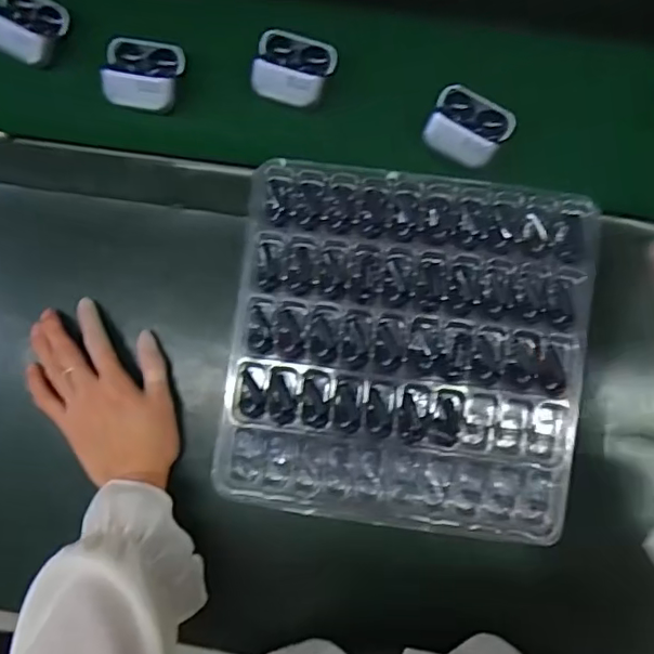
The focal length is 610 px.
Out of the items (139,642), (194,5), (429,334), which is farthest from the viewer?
(194,5)

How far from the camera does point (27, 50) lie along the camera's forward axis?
50.3cm

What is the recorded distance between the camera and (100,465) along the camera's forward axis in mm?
471

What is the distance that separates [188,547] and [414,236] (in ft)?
0.932

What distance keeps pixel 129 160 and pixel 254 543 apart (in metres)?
0.340

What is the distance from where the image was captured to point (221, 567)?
1.699 feet

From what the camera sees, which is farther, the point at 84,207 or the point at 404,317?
the point at 84,207

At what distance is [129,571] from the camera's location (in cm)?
38.3

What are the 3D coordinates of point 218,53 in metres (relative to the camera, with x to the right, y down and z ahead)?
(-0.091, -0.229, 0.514)

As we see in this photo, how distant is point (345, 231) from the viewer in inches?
18.06

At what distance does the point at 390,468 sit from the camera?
461 millimetres

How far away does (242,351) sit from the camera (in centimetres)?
45.0

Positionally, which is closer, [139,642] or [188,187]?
[139,642]

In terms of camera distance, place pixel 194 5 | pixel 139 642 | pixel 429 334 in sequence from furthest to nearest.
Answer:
1. pixel 194 5
2. pixel 429 334
3. pixel 139 642

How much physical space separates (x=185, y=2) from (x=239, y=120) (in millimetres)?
99

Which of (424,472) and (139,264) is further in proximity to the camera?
(139,264)

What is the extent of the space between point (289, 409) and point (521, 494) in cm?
18.2

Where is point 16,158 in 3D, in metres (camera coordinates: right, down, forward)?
(-0.260, -0.141, 0.514)

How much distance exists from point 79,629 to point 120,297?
0.260 meters

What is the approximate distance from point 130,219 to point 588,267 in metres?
0.361

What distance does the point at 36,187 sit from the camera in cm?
51.1

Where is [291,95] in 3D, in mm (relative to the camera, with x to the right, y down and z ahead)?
(-29, -187, 498)

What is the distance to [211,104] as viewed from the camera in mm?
528
